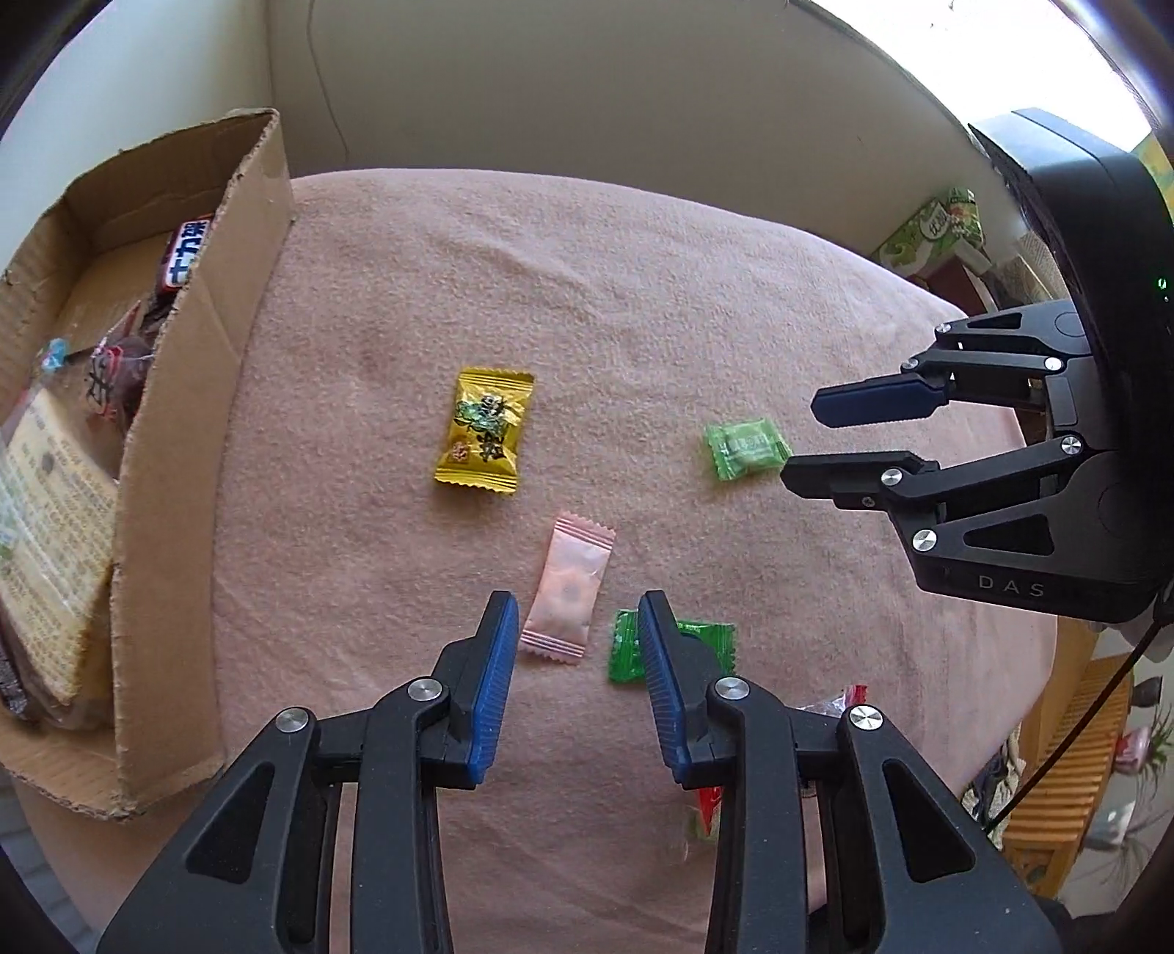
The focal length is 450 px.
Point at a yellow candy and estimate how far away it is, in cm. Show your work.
Position in the image: (486, 431)
Edges: (449, 422), (521, 434)
Apparent span = sqrt((521 - 449)^2 + (434 - 422)^2) = 73 px
Actual span ≈ 2.5 cm
Depth = focal length * actual span / apparent span = 450 * 2.5 / 73 = 15.4 cm
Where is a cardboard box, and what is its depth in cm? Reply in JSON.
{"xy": [197, 412], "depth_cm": 10.3}
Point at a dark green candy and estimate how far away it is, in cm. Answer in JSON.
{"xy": [624, 650], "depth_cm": 14.7}
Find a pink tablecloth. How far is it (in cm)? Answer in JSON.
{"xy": [660, 294], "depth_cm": 20.1}
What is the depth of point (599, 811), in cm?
12.8
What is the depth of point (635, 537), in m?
0.16
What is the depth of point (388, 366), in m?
0.16
